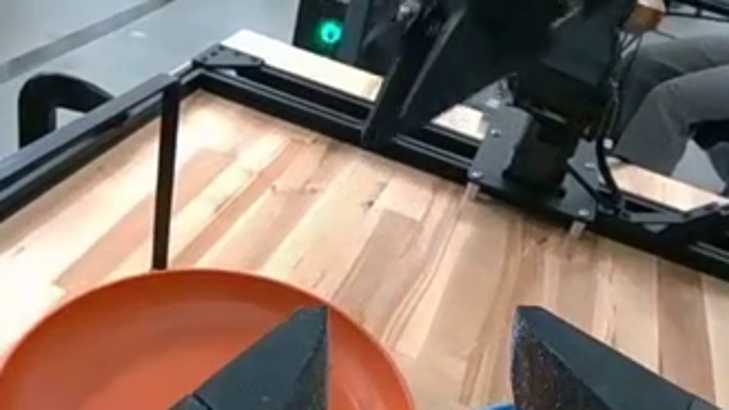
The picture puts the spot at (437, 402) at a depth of 0.477m.
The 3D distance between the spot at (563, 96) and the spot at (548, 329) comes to 0.586m.
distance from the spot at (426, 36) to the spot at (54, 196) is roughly 0.341m
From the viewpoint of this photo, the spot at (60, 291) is 0.487m away.
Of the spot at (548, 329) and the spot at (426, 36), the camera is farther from the spot at (426, 36).
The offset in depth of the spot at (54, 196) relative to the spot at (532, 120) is -0.117m.
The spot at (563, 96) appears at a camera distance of 0.647m.
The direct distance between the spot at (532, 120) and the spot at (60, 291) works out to 0.440m.
